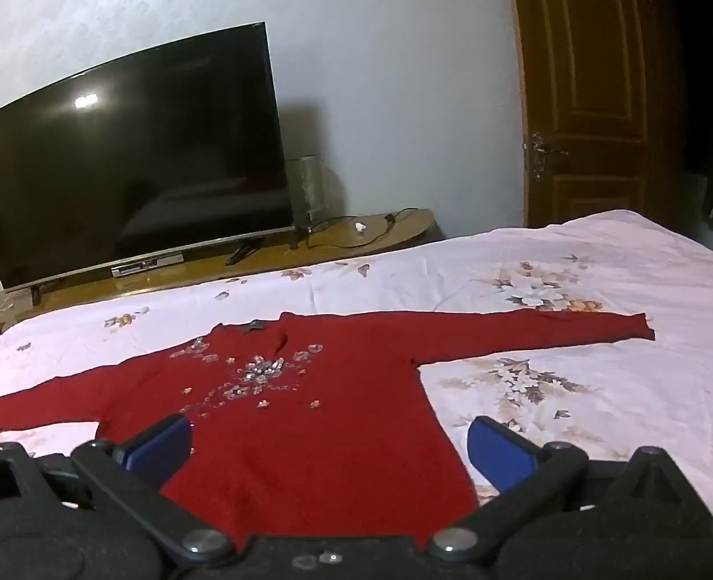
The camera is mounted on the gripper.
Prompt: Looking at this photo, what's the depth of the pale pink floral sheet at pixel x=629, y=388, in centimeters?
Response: 46.5 cm

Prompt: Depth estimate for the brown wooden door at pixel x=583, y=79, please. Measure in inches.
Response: 55.1 in

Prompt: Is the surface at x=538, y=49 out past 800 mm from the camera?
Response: Yes

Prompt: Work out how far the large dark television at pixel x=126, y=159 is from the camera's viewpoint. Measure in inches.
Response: 47.2 in

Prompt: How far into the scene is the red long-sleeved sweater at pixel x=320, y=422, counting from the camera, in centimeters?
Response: 48.3 cm

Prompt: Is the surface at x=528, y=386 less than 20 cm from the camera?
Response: No

